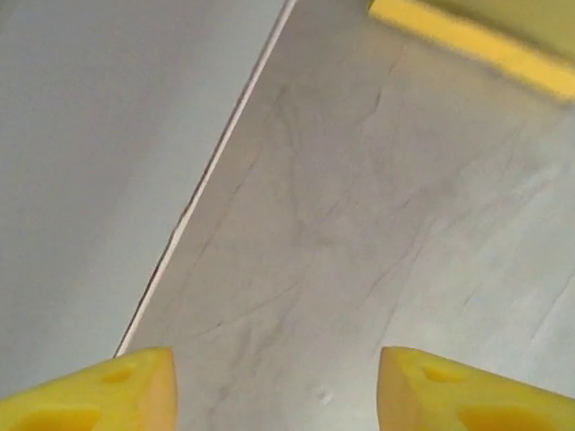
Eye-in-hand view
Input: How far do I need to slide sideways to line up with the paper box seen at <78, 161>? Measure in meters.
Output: left 0.057
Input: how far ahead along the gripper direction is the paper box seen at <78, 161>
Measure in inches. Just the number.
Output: 2.9
